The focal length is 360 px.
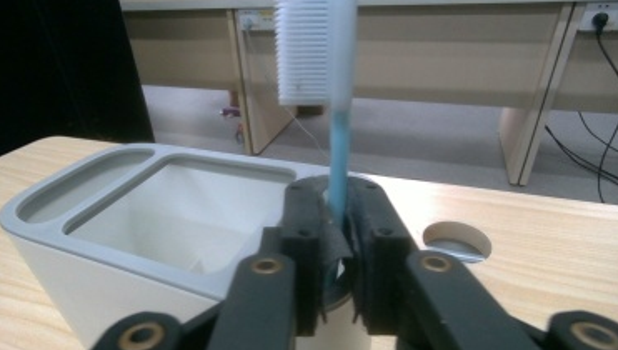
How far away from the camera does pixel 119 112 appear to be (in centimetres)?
131.5

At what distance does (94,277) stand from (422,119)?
212.7 centimetres

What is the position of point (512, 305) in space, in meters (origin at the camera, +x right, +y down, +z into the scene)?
(0.127, 0.082, 0.228)

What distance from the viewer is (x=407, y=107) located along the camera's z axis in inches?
88.68

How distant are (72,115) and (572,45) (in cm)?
169.1

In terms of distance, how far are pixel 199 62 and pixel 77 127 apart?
57.7 cm

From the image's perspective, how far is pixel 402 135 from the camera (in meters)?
1.925

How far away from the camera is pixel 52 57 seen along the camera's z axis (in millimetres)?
1159

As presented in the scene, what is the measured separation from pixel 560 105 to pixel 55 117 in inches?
69.95

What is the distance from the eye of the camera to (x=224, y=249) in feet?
0.671

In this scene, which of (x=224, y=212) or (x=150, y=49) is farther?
(x=150, y=49)

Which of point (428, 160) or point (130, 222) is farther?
point (428, 160)

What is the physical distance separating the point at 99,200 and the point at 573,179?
1.798 m

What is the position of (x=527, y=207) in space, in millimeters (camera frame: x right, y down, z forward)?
(186, 28, 313)

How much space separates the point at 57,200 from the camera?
15.7cm

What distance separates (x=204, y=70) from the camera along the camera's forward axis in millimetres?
1625

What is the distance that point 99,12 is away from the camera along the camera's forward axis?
3.697ft

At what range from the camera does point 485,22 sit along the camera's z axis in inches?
47.88

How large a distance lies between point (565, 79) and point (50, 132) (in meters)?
1.783

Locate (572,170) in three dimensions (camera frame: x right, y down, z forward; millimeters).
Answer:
(1112, -17, 1557)

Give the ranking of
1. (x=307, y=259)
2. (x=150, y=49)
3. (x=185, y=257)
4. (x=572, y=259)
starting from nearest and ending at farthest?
1. (x=307, y=259)
2. (x=185, y=257)
3. (x=572, y=259)
4. (x=150, y=49)

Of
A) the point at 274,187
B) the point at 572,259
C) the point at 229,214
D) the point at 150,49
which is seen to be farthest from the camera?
the point at 150,49
